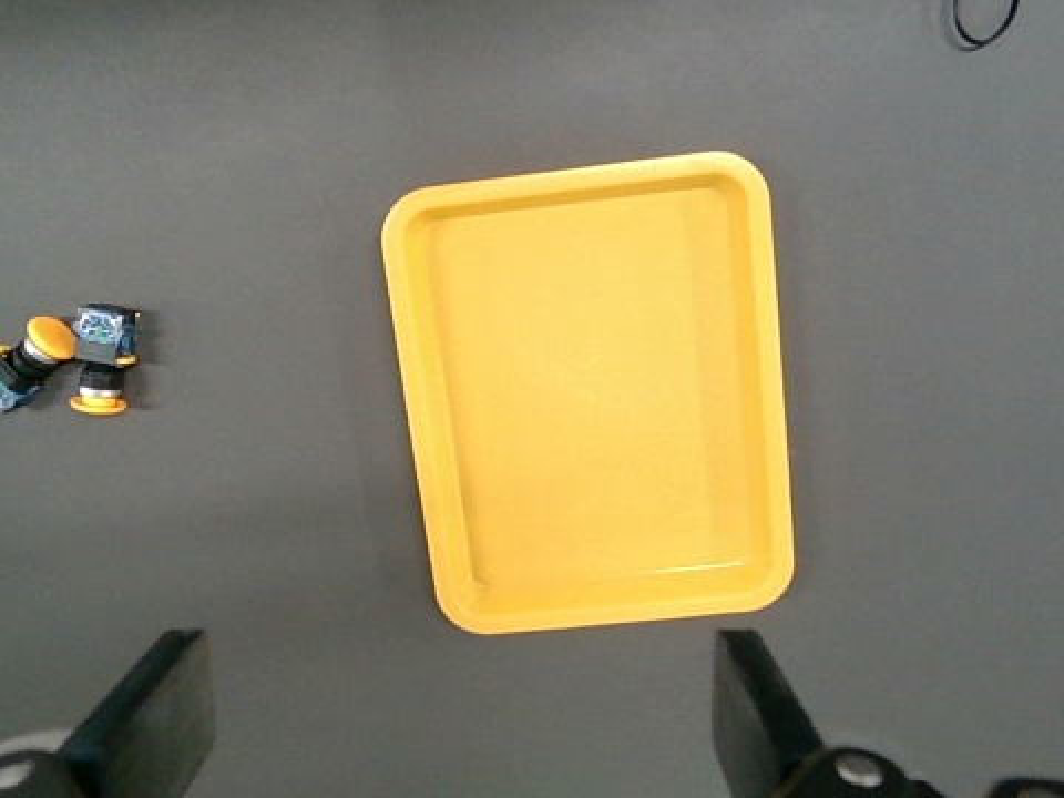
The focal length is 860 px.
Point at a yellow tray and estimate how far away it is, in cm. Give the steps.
Location: (588, 311)
Edge pixels: (570, 171), (622, 618)
Span in pixels = sqrt((622 - 570)^2 + (618 - 171)^2) = 450 px
Physical span: about 33.0 cm
Depth = focal length * physical span / span in pixels = 860 * 33.0 / 450 = 63.1 cm
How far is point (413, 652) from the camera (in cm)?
68.3
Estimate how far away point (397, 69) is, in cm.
59.7
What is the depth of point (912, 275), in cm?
60.1
